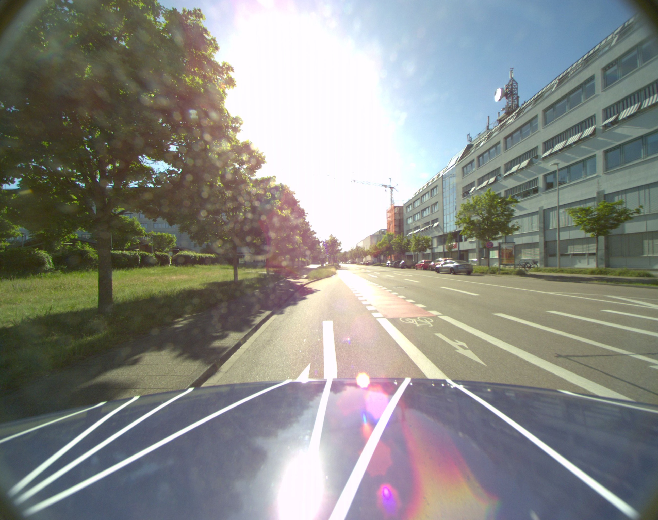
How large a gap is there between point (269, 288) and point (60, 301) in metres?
8.64

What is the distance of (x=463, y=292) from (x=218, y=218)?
14220 millimetres

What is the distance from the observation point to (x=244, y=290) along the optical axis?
12.6 meters

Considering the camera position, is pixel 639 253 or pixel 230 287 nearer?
pixel 230 287

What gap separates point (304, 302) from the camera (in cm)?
998

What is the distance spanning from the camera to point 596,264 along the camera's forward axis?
56.6ft

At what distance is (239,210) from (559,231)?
25889 mm

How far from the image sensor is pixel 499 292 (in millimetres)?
10399

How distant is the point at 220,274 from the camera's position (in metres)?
24.8

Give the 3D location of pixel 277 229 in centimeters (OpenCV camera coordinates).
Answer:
(-316, -197, 1388)

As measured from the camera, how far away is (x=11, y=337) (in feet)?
16.2

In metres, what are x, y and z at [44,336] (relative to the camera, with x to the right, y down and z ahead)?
(-6.02, 1.55, 4.86)

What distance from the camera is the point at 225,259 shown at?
4696 cm

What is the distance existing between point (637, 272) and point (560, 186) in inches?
494

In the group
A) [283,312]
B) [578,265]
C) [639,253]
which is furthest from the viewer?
[578,265]

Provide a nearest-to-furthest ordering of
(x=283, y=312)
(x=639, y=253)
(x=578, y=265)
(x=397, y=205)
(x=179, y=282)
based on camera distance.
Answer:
(x=283, y=312) → (x=179, y=282) → (x=639, y=253) → (x=578, y=265) → (x=397, y=205)

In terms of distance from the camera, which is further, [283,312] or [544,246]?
[544,246]

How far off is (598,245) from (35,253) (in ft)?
148

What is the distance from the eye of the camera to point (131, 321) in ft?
19.6

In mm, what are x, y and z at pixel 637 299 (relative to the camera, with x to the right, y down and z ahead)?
(11200, 1331, 8428)

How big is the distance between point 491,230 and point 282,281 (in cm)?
1871

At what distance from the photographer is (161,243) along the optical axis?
108 feet

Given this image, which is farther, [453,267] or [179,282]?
[453,267]
